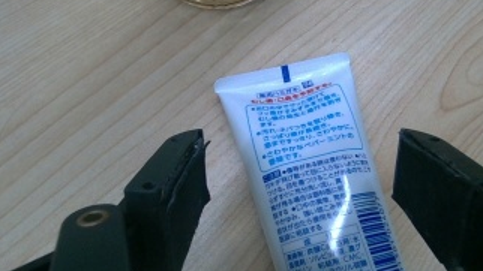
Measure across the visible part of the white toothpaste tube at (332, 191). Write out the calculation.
True size ≈ 4.4 cm
Endpoints: (258, 212), (376, 179)
Size in pixels = √((376 − 258)² + (212 − 179)²) = 123 px
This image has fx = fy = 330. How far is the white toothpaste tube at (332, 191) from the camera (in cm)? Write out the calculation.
Depth = focal length × true size ÷ size in pixels = 330 × 4.4 ÷ 123 = 11.8 cm
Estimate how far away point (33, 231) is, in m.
0.138
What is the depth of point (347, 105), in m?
0.131
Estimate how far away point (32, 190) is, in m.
0.143
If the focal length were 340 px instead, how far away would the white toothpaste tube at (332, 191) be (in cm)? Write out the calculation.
Depth = focal length × true size ÷ size in pixels = 340 × 4.4 ÷ 123 = 12.2 cm
